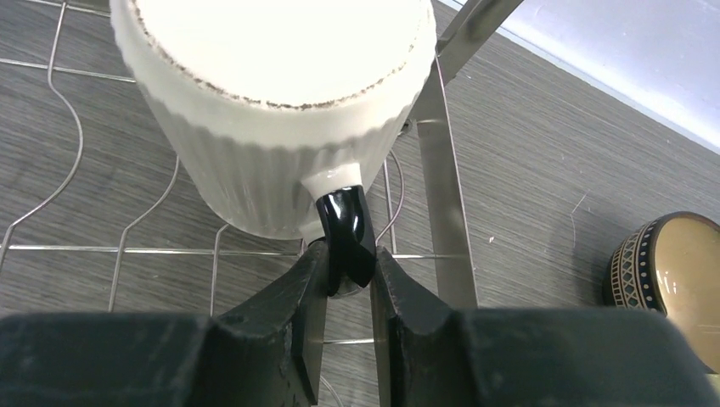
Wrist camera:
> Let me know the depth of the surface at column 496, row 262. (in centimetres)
26.4 cm
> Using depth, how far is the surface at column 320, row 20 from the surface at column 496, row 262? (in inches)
8.7 in
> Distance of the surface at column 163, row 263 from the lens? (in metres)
0.195 m
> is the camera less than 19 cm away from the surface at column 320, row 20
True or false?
true
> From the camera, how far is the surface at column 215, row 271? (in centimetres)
19.8 cm
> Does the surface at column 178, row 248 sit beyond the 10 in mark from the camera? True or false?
false
